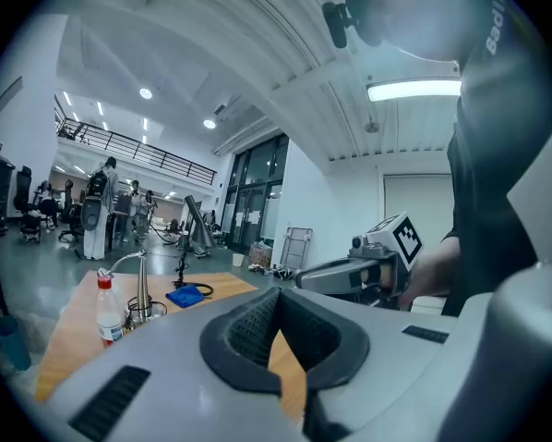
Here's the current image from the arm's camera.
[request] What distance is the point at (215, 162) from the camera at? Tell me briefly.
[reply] It's 5.88 m away.
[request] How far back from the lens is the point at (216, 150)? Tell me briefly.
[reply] I'd say 5.56 m.
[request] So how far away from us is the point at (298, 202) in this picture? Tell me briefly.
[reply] The camera is 3.22 m from the point at (298, 202).
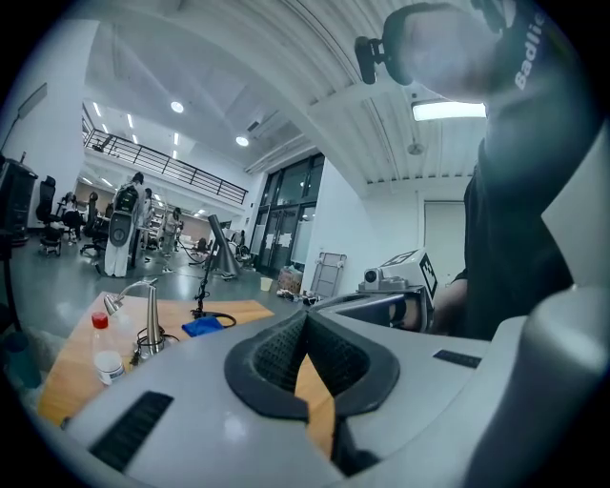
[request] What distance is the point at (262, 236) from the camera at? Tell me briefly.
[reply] It's 5.22 m away.
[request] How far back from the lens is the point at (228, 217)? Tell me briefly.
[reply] I'd say 6.02 m.
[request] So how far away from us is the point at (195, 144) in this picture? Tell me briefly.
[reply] The camera is 3.97 m from the point at (195, 144).
